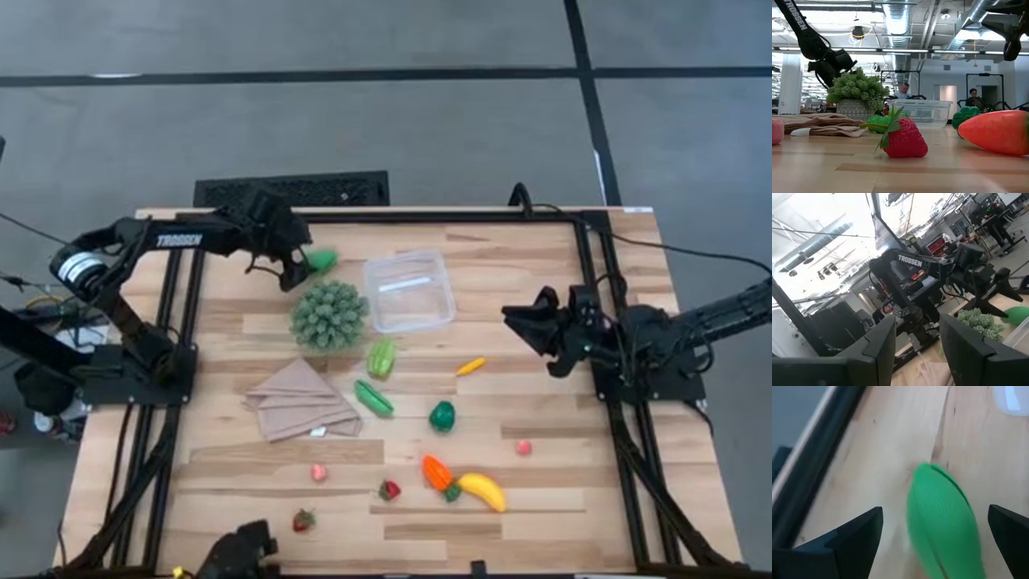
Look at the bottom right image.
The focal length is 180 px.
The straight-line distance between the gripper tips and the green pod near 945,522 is 0.009 m.
